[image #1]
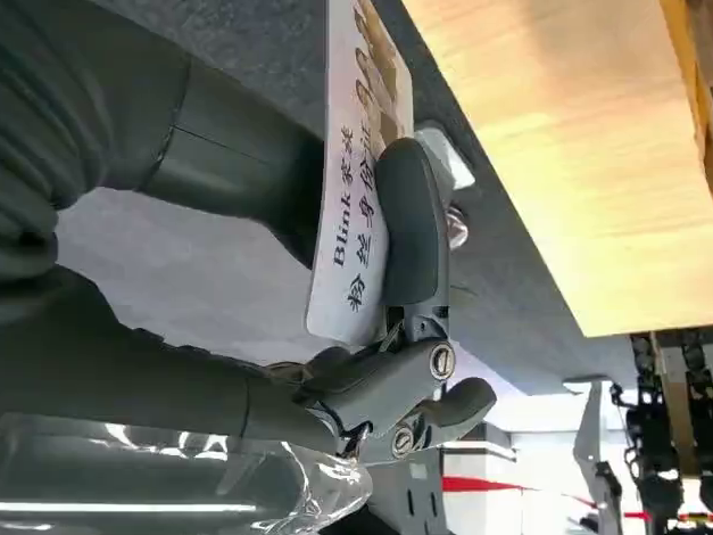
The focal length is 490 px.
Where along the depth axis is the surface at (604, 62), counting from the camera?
Around 22.0 centimeters.
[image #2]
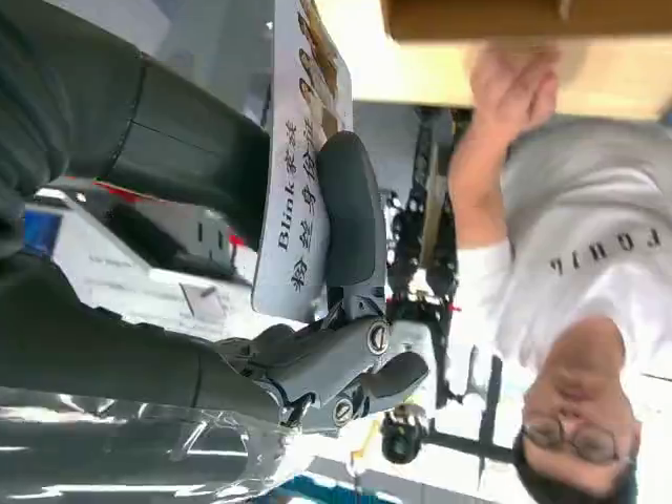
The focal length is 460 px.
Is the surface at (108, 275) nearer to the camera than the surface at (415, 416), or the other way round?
The surface at (415, 416) is in front.
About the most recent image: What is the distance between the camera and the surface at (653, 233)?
Somewhere near 79.0 centimeters.
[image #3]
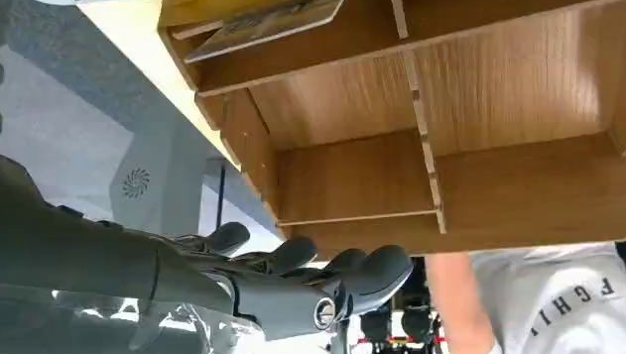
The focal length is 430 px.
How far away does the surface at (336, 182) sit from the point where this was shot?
Roughly 26.8 centimeters from the viewpoint.
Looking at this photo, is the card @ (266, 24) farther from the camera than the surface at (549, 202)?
no
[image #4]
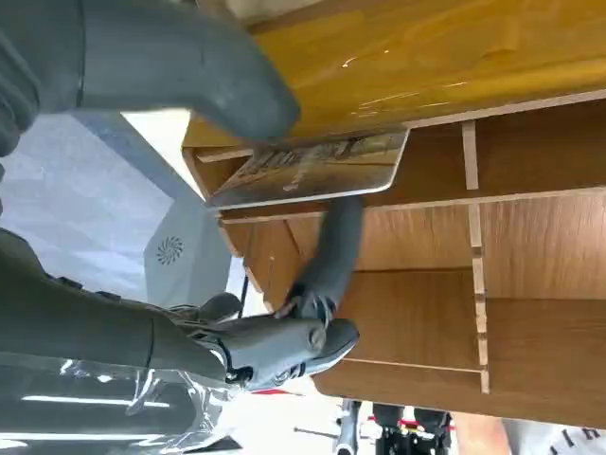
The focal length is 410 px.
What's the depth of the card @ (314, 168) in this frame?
That's 12.0 centimeters.
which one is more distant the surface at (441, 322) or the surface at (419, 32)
Farther: the surface at (441, 322)
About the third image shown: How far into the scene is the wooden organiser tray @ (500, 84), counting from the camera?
23.6 centimeters, roughly.
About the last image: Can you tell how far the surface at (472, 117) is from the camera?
12.1 centimeters or so.
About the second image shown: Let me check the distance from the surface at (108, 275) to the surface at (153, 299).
I'd say 73.3 centimeters.
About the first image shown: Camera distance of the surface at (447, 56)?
About 22.9 centimeters.
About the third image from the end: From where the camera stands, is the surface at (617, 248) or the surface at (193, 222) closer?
The surface at (617, 248) is closest.
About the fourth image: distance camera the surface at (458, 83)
It's roughly 12.3 centimeters from the lens.
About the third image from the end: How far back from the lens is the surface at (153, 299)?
The depth is 565.6 centimeters.
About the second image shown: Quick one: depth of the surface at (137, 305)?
Roughly 568.2 centimeters from the viewpoint.
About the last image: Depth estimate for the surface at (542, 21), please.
12.2 centimeters from the camera.
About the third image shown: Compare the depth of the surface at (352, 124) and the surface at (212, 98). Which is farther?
The surface at (352, 124) is more distant.
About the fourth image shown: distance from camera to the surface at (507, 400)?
The surface at (507, 400) sits about 21.2 centimeters away.
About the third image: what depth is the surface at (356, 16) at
Around 18.9 centimeters.
